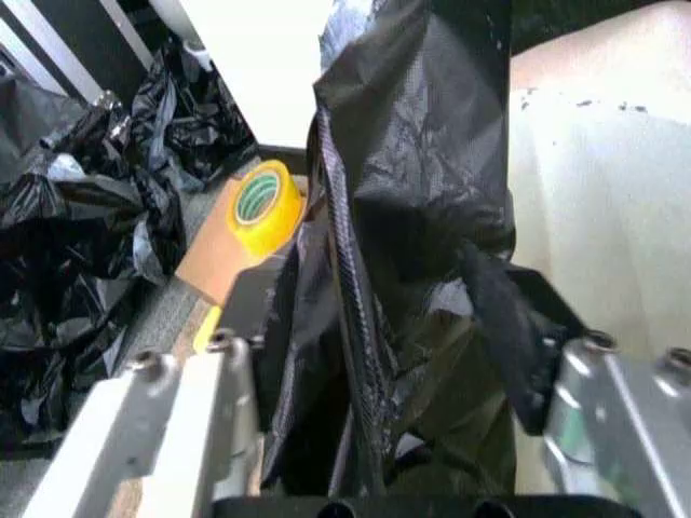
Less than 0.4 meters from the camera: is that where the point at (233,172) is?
No.
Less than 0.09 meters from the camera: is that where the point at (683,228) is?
No.
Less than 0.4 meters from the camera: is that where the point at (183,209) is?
No.
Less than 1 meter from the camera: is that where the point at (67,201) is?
Yes.
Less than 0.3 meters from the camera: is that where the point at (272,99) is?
No.
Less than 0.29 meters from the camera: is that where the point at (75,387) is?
No.
